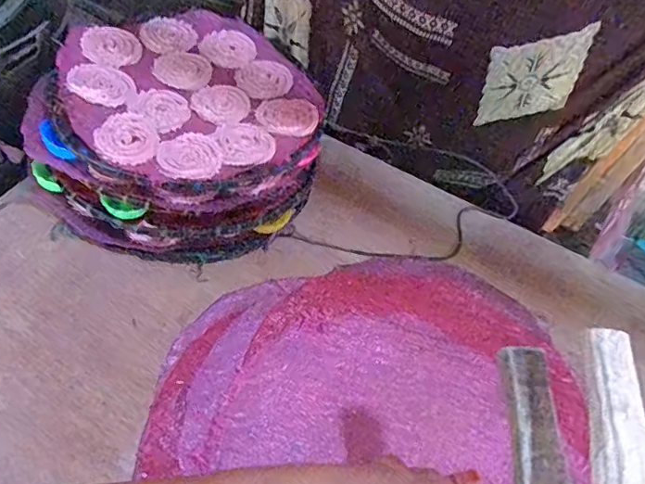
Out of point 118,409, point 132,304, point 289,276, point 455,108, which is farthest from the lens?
point 455,108

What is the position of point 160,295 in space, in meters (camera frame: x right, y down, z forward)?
(-0.185, 0.061, 0.582)

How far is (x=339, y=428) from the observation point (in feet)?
1.73

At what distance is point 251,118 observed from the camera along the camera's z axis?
24.88 inches

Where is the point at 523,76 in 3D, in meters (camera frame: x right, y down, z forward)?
(0.230, -0.195, 0.665)

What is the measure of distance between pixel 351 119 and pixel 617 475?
1.957 feet

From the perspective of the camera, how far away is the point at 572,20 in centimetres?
60.6

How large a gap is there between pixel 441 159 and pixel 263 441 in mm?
472

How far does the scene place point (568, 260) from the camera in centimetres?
73.1

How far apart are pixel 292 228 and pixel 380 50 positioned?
26.6cm

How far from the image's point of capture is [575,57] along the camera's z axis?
0.63m

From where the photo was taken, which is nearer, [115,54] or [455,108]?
[115,54]

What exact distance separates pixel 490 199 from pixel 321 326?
1.112 feet

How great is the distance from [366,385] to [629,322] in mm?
342

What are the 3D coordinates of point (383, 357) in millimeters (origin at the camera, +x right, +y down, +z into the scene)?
(60, 122, 582)

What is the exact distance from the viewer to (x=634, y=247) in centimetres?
89.4

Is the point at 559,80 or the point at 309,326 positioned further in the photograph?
the point at 559,80

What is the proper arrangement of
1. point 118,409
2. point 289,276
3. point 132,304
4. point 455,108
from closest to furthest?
point 118,409 < point 132,304 < point 289,276 < point 455,108

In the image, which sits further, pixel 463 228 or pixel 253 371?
pixel 463 228

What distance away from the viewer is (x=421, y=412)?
1.821 ft

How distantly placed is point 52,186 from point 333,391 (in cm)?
40.0

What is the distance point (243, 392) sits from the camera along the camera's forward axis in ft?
1.72

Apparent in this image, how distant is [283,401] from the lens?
1.738 ft
